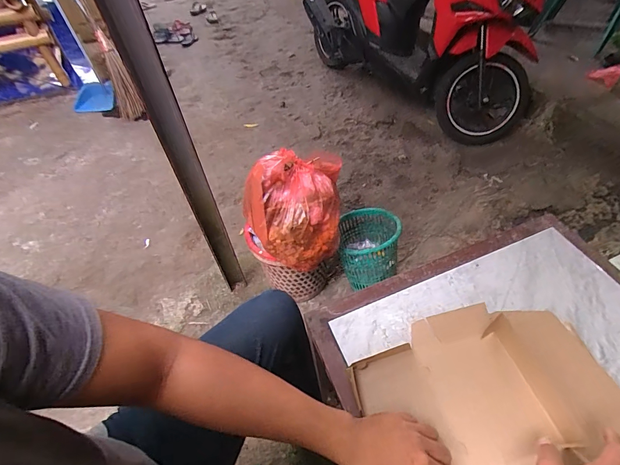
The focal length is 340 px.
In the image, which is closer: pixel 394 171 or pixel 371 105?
pixel 394 171

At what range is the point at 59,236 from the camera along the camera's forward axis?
1714 mm

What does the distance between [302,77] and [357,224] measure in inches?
66.66

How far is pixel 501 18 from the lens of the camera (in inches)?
65.26

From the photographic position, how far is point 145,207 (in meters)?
1.718

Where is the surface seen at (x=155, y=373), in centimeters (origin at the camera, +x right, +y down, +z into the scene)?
(-16.9, 15.4, 36.9)

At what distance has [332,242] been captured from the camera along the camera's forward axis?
3.432 feet

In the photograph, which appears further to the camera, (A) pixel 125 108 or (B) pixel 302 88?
(B) pixel 302 88

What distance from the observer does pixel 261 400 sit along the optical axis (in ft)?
1.281

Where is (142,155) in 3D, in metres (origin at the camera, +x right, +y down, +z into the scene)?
(-1.007, -0.464, 2.035)

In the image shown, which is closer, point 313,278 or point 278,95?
point 313,278

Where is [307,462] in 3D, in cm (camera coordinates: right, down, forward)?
(-0.8, 67.1, 98.6)

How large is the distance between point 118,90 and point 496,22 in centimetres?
228.5

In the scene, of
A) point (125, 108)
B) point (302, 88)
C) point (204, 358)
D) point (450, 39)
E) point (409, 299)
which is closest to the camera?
point (204, 358)

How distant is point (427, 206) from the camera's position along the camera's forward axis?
5.435 feet

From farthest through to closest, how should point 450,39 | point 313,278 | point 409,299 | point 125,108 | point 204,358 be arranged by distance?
point 125,108
point 450,39
point 313,278
point 409,299
point 204,358

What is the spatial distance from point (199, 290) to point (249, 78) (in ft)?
5.825

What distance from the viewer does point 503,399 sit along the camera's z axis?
19.06 inches

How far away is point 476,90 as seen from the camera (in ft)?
6.210

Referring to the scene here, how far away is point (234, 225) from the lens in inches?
65.42

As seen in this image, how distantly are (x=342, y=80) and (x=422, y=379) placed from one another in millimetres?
2317

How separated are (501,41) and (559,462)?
1.896 meters

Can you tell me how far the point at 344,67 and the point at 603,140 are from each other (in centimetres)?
159.9
